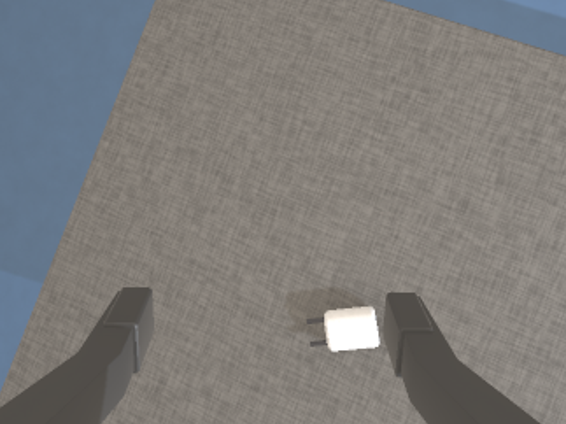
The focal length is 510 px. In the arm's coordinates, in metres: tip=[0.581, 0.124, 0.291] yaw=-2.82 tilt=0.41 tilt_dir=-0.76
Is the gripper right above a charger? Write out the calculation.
Charger: pixel (347, 328)
Spot straight below the gripper: (339, 232)
Error right in the picture ~ 0.009 m
Error up in the picture ~ -0.077 m
Picture right, in the arm's axes = (cos(yaw), sin(yaw)) = (cos(-2.82), sin(-2.82)) = (-0.949, -0.316)
Picture up, in the arm's axes = (-sin(yaw), cos(yaw)) = (0.316, -0.949)
Move = error right * picture right + error up * picture up = 0.009 * (-0.949, -0.316) + (-0.077) * (0.316, -0.949) = (-0.033, 0.070) m
Target = tip + move = (0.581, 0.124) + (-0.033, 0.070) = (0.548, 0.194) m
Length of the move = sqrt((-0.033)**2 + 0.070**2) = 0.077 m
Lined up (within 0.02 m)? 0.077 >= 0.02, so no
